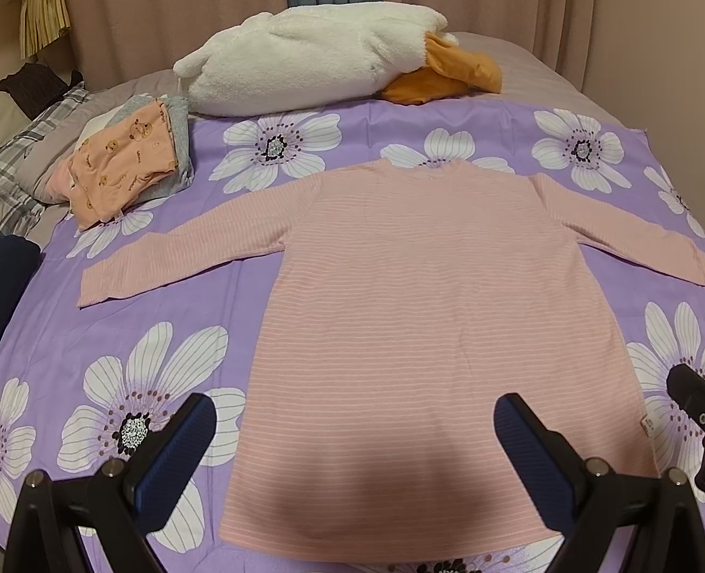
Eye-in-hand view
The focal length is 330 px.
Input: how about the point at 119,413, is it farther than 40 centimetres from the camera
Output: Nope
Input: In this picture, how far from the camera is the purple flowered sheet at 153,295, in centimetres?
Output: 37.0 centimetres
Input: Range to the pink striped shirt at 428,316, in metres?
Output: 0.312 metres
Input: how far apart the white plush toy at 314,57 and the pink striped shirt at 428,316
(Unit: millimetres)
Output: 456 millimetres
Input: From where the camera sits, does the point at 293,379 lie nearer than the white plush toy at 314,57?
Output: Yep
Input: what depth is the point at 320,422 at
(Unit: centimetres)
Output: 25.3 centimetres
